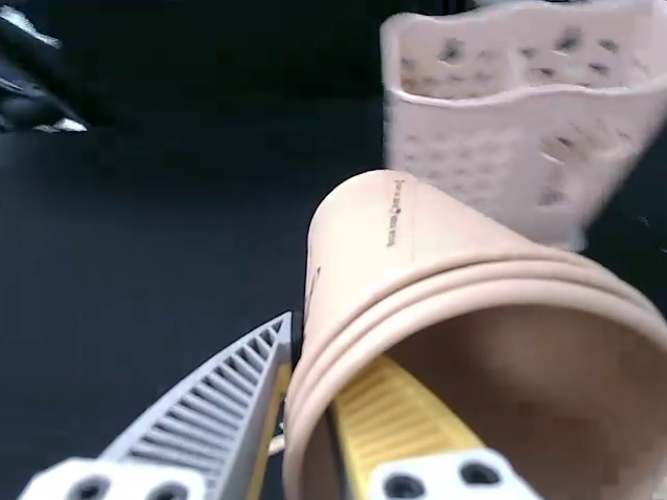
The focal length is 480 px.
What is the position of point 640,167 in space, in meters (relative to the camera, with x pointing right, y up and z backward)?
(0.246, 0.066, -0.388)

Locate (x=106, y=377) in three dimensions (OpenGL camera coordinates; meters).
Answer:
(-0.164, -0.092, -0.343)

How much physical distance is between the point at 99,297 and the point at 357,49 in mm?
320

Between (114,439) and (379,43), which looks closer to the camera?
(114,439)

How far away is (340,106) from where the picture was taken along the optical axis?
46.6 cm

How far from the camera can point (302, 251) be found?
38.3 cm

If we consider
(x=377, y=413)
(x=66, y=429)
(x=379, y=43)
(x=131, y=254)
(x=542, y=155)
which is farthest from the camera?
(x=379, y=43)

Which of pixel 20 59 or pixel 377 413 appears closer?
pixel 377 413

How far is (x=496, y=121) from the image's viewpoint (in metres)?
0.263

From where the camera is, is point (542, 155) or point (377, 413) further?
point (542, 155)

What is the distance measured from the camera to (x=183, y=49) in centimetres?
44.7

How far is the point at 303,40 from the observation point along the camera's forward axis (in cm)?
44.3

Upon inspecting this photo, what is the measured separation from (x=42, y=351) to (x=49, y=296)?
0.160 feet

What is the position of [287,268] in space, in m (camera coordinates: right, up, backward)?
(-0.036, -0.015, -0.376)

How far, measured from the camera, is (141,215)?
42.2 cm

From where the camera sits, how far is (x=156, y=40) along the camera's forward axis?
43.9 centimetres

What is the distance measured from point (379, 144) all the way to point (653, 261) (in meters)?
0.231

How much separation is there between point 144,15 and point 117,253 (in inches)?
8.37

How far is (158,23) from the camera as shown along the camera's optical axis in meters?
0.426

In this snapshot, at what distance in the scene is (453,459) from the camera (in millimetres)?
75

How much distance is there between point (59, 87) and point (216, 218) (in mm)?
282

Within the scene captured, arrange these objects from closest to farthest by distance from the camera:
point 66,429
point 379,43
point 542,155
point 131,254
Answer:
1. point 542,155
2. point 66,429
3. point 131,254
4. point 379,43

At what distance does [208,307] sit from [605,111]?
289 mm
